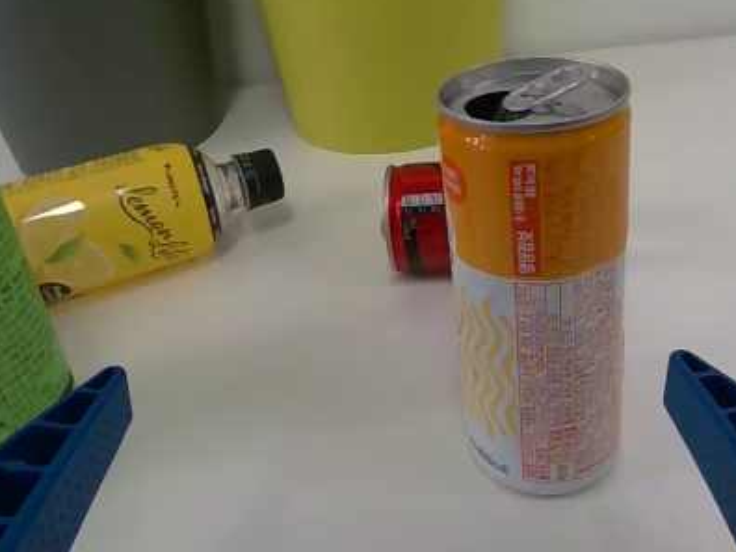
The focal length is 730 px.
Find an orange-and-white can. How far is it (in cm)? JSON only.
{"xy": [536, 181], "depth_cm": 18.3}
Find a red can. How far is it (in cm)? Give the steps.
Pixel: (415, 231)
Edge pixels: (408, 164), (419, 271)
Span in the image = sqrt((419 - 408)**2 + (271 - 164)**2) = 108 px
Real span ~ 5.1 cm
Depth = focal length * real span / span in the image = 730 * 5.1 / 108 = 34.5 cm
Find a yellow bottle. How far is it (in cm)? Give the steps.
Pixel: (114, 218)
Edge pixels: (132, 153), (166, 265)
Span in the image = sqrt((166 - 132)**2 + (265 - 153)**2) = 117 px
Real span ~ 6.0 cm
Depth = focal length * real span / span in the image = 730 * 6.0 / 117 = 37.4 cm
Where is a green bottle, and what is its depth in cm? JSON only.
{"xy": [10, 359], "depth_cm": 24.6}
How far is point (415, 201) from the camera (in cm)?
33.3
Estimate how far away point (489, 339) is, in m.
0.212
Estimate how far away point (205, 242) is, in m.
0.381
